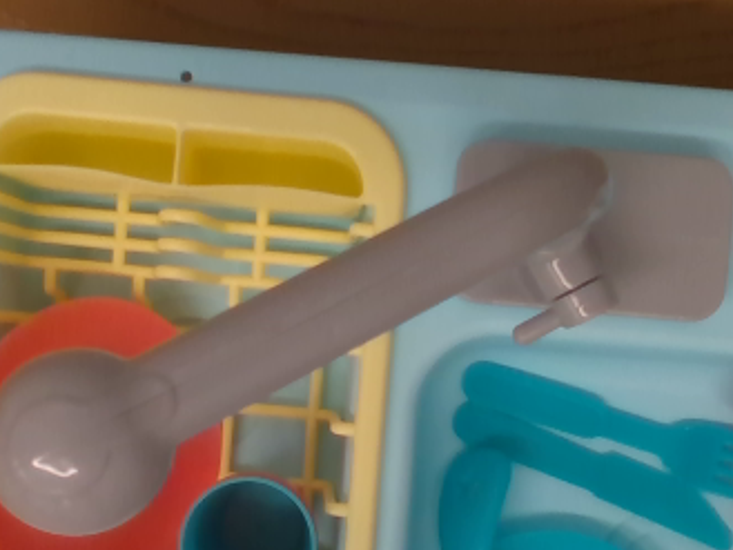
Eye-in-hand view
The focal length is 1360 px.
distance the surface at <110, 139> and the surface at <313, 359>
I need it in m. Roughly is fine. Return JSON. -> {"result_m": 0.21}
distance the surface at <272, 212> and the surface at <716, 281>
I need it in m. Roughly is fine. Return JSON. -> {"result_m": 0.15}
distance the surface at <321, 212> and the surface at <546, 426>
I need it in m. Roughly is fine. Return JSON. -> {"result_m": 0.11}
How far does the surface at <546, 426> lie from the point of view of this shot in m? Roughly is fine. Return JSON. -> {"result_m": 0.48}
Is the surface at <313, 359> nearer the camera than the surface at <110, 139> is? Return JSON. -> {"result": true}
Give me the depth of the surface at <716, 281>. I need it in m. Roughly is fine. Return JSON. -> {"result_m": 0.40}
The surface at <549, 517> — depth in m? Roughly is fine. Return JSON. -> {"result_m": 0.48}
